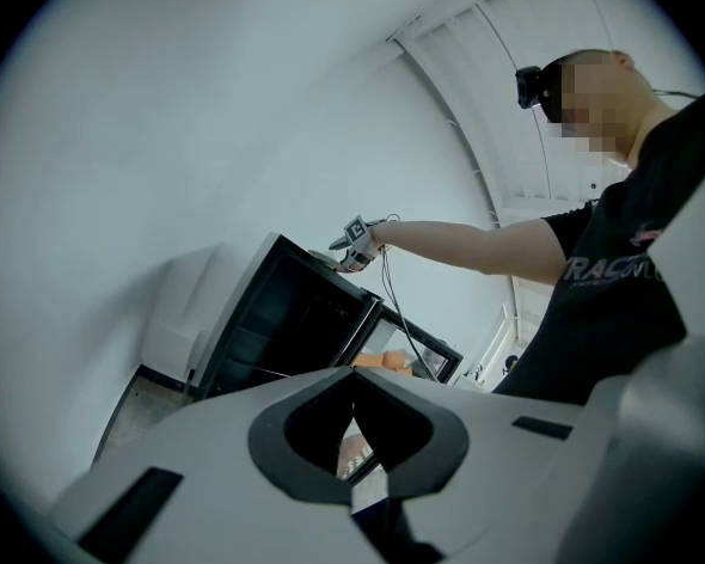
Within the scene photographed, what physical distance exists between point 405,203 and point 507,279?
3.235 metres

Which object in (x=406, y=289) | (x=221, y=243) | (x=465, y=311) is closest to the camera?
(x=221, y=243)

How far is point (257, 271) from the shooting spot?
0.401 meters

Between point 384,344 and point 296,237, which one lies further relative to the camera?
point 296,237

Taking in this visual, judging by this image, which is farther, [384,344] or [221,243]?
[221,243]

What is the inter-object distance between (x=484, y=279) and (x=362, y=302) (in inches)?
99.76

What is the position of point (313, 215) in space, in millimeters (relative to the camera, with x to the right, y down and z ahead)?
(-209, -358, 922)

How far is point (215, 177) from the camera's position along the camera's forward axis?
24.15 inches

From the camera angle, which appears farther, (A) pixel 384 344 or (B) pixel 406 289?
(B) pixel 406 289

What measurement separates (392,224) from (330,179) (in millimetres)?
706

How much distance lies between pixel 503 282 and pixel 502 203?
177.3 cm

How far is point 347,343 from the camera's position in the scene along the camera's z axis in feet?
1.866

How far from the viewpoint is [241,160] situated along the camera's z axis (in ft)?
2.136

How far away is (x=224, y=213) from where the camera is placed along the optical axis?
67.7 centimetres

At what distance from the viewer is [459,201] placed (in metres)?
1.576

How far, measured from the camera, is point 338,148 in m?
0.891

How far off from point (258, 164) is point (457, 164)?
70.21 inches

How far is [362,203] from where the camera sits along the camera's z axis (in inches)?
41.63

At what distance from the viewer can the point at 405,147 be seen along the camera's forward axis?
111.8cm

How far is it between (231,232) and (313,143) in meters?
0.633

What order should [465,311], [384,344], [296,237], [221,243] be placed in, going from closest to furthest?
1. [384,344]
2. [221,243]
3. [296,237]
4. [465,311]

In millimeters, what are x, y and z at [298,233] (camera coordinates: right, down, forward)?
(-285, -254, 903)

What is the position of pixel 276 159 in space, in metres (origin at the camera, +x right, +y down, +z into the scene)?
(-0.375, -0.605, 0.744)
